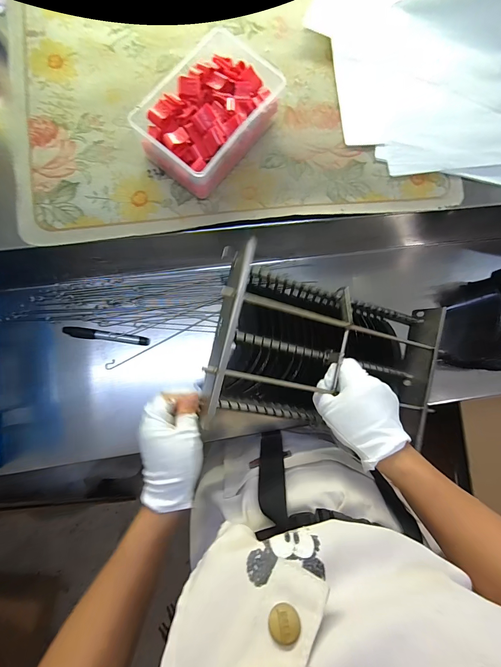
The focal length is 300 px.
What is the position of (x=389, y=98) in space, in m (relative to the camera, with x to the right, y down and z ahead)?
(0.235, -0.399, 0.508)

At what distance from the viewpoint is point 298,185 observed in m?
0.418

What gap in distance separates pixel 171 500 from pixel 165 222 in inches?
12.96

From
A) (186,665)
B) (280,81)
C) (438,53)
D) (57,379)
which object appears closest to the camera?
(186,665)

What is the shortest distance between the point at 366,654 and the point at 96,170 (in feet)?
1.698

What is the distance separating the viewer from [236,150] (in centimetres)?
38.6

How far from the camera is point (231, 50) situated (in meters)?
0.389

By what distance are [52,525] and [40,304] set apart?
1.056 m

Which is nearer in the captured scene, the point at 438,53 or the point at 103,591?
the point at 103,591

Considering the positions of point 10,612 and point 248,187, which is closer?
point 248,187

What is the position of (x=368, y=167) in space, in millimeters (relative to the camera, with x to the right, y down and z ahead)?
(169, -238, 429)

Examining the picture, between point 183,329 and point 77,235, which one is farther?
point 183,329

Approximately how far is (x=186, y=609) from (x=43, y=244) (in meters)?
0.408

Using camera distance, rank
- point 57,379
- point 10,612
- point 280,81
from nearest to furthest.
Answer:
point 280,81 → point 57,379 → point 10,612

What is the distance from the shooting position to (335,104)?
0.436 meters

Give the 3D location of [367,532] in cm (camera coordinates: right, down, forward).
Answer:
(9.3, 15.8, 23.8)

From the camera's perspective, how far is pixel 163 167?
394 mm

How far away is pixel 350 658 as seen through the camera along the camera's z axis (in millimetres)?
139

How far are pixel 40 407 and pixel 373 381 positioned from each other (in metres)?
0.633

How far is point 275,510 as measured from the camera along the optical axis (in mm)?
311

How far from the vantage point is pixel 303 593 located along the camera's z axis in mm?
158

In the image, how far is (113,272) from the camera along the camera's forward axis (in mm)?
524

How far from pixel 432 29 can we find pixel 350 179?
0.314 metres
